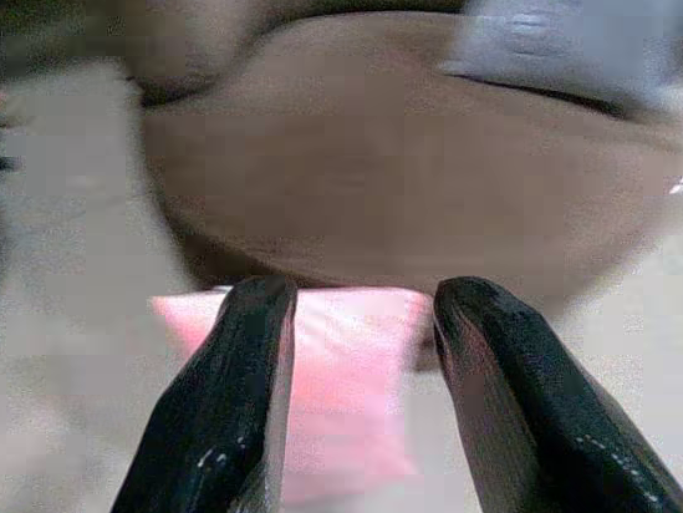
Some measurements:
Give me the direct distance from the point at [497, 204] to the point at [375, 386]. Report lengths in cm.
24.1

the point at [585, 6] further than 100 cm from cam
no

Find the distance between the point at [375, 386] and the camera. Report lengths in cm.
53.2

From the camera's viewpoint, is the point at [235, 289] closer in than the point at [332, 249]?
yes

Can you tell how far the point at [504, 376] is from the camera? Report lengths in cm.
6.7

